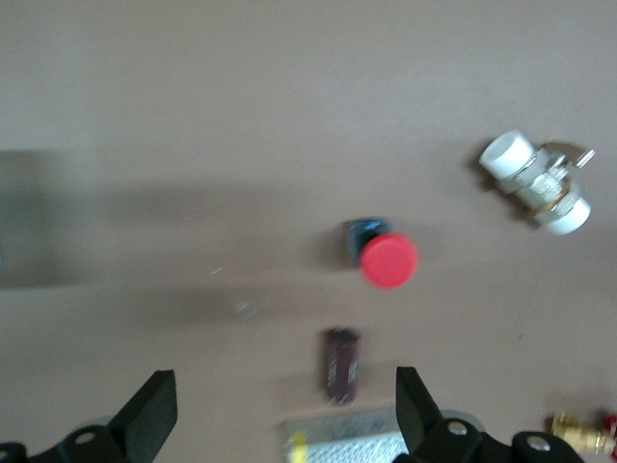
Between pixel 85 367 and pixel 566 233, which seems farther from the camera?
pixel 566 233

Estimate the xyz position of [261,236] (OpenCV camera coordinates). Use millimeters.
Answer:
(-43, 1, 320)

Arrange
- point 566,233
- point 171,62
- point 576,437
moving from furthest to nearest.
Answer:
point 576,437
point 566,233
point 171,62

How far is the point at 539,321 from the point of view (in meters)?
0.366

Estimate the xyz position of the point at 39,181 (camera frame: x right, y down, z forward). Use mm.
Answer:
(-215, -43, 292)

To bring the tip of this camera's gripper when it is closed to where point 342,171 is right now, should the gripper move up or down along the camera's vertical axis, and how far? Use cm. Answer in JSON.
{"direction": "up", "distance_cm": 11.7}

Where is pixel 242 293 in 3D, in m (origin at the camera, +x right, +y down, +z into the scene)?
(-0.061, 0.051, 0.329)

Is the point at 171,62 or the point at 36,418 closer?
the point at 171,62

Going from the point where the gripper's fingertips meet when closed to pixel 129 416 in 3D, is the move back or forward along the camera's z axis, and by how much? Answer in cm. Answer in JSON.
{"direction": "back", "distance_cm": 4.9}

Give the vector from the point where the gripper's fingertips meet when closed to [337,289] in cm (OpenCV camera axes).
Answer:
(3.4, -1.3, 17.3)

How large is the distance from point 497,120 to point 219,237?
0.259 meters

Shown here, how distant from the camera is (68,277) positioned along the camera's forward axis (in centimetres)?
31.0

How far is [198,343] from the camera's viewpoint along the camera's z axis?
1.095 feet

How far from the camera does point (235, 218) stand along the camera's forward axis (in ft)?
1.032

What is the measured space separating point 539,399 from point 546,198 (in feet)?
0.734

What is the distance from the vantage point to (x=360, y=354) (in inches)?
13.90

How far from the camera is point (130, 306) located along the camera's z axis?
1.051 feet

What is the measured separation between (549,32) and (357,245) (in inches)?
9.43

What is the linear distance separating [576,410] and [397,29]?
0.420 m

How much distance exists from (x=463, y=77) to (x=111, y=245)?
324mm

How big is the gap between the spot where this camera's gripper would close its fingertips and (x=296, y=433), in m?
0.215

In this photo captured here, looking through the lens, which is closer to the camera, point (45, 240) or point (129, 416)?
point (129, 416)

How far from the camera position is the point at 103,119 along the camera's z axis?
0.288 metres

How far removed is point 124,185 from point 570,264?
16.09 inches

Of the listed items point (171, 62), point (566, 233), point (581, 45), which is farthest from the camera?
point (566, 233)

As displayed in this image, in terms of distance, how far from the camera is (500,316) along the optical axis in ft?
1.181

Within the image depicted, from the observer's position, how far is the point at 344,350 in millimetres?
328
